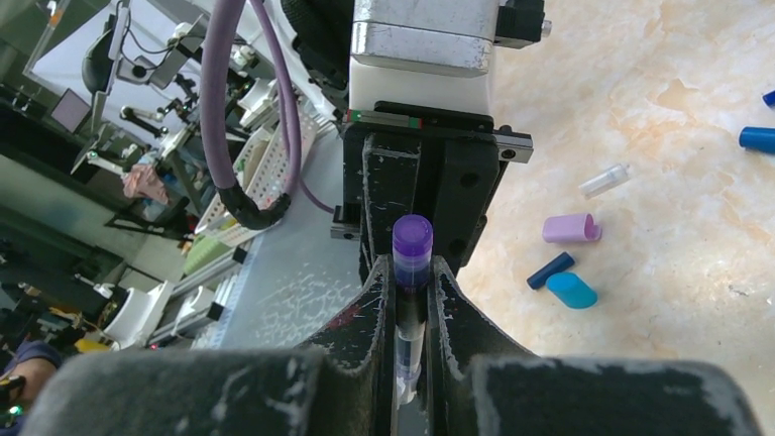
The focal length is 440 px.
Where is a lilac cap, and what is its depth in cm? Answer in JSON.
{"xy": [411, 231], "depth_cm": 11.3}
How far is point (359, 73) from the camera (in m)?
0.166
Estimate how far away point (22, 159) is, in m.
3.814
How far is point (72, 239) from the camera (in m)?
4.185
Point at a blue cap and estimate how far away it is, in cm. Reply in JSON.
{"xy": [771, 140], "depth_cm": 28.7}
